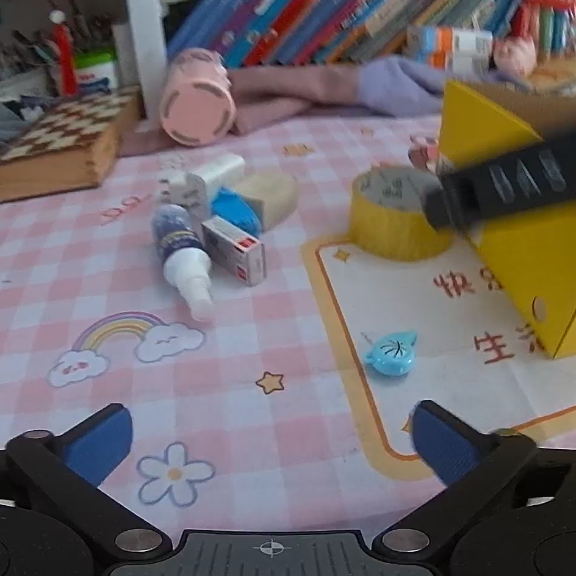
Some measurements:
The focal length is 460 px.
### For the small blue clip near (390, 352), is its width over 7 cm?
No

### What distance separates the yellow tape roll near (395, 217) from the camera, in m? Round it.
0.32 m

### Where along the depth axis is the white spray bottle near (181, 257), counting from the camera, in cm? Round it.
31 cm

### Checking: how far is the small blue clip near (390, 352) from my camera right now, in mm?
256 mm

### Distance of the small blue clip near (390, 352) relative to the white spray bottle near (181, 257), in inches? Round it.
6 in

